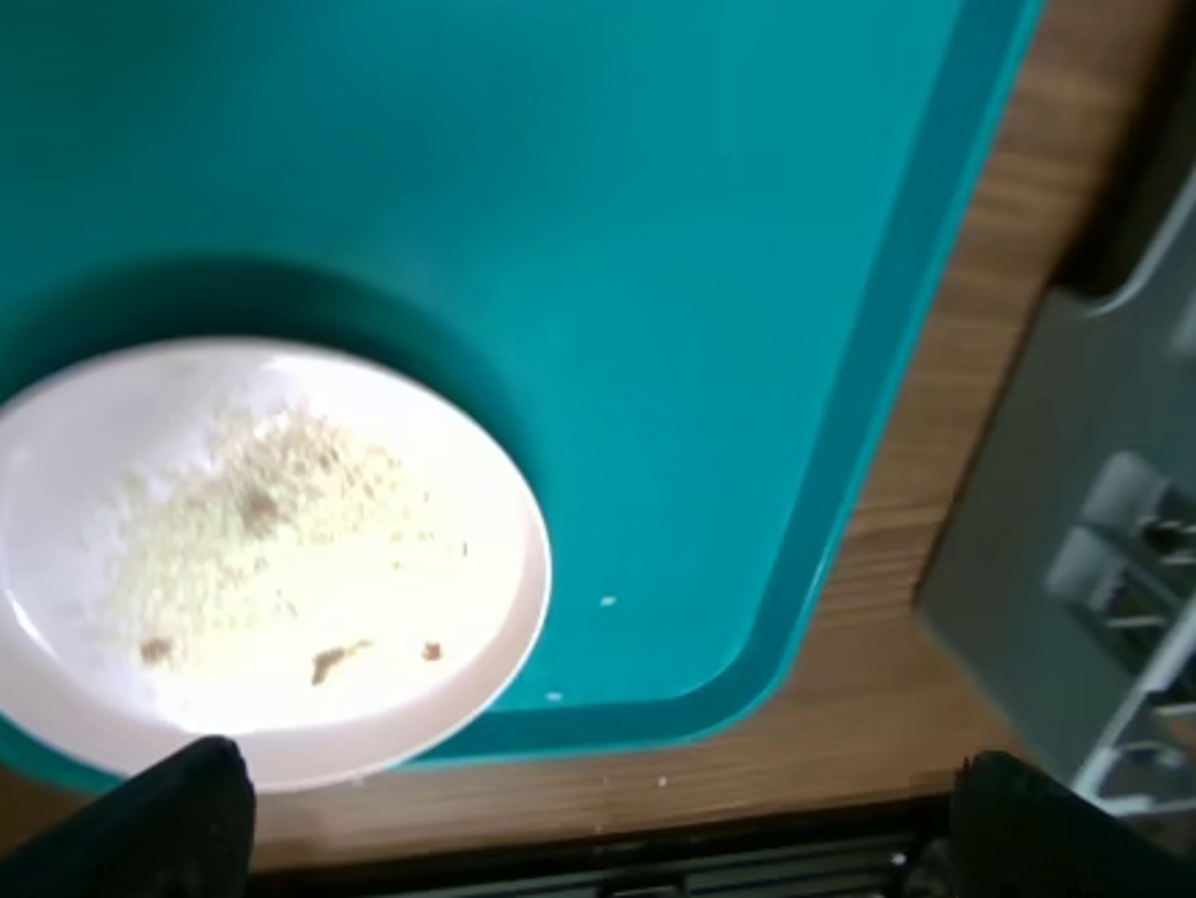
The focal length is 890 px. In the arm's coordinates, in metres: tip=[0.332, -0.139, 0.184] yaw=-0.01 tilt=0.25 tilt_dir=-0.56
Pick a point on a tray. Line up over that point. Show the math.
Tray: pixel (582, 192)
Going straight down, the gripper lands at: (461, 226)
Offset right in the picture ≈ 0.035 m
Offset up in the picture ≈ 0.008 m
Picture right, in the arm's axes = (cos(yaw), sin(yaw)) = (cos(-0.01), sin(-0.01)) = (1.000, -0.010)
Picture up, in the arm's axes = (-sin(yaw), cos(yaw)) = (0.010, 1.000)
Move = offset right × picture right + offset up × picture up = 0.035 × (1.000, -0.010) + 0.008 × (0.010, 1.000) = (0.035, 0.008) m
Goal = tip + move = (0.332, -0.139) + (0.035, 0.008) = (0.367, -0.131) m
Length of the move = √(0.035² + 0.008²) = 0.036 m
Lined up before moving (within 0.02 m)? 0.036 ≥ 0.02, so no
